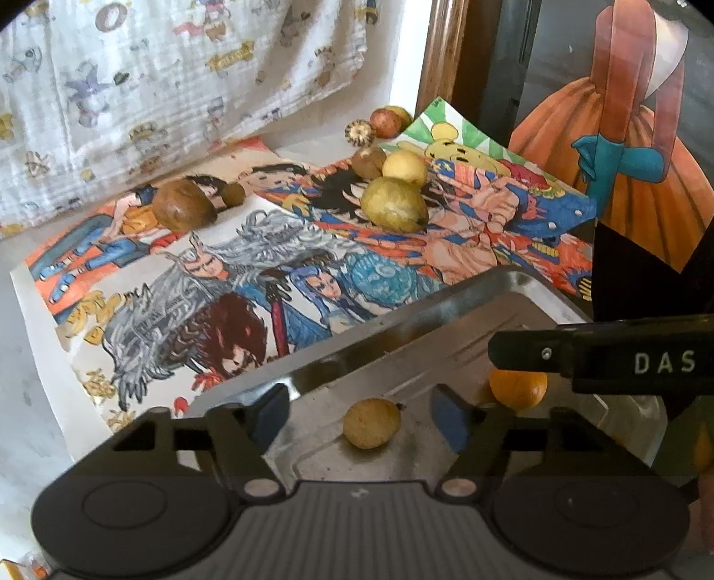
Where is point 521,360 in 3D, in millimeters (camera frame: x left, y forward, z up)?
(-65, 120, -27)

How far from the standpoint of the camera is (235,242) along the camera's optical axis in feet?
0.951

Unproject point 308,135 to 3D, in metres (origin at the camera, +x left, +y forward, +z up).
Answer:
(0.084, 0.542, 0.271)

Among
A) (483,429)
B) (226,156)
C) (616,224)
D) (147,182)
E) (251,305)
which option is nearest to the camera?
(483,429)

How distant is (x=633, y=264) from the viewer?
2.158 feet

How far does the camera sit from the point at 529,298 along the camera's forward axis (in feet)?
0.874

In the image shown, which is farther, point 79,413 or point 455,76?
point 455,76

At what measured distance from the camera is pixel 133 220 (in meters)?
0.309

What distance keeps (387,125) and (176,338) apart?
54.5 centimetres

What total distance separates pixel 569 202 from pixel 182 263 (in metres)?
0.460

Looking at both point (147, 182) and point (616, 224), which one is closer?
point (147, 182)

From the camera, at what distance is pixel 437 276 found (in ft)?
0.938

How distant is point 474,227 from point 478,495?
34.5 cm

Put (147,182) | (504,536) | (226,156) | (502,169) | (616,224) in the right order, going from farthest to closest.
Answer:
(616,224)
(502,169)
(226,156)
(147,182)
(504,536)

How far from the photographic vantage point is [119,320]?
19.6 centimetres

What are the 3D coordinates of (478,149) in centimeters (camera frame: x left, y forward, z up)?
(-23.9, 59.7, 28.2)

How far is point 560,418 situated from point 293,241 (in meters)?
0.263

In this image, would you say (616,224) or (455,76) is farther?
(616,224)

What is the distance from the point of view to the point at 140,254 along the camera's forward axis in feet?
0.871

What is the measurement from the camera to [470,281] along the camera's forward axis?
0.254m

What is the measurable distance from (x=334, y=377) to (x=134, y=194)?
1.131 feet

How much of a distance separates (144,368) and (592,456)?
0.217 meters

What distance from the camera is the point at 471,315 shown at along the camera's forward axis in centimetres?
24.5
